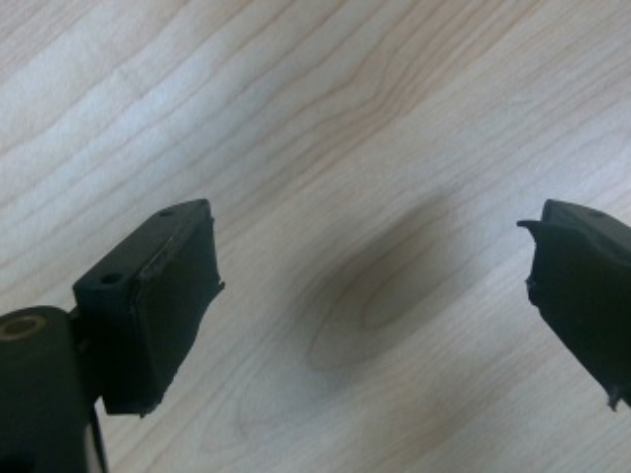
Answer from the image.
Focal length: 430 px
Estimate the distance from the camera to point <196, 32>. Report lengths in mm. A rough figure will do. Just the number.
136
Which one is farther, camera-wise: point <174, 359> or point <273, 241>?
point <273, 241>
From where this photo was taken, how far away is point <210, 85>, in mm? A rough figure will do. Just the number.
136
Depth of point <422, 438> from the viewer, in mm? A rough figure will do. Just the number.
137
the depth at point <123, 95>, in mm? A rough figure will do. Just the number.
138
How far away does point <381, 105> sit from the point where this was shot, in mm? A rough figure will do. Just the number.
133
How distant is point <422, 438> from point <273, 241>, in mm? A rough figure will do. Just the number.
80
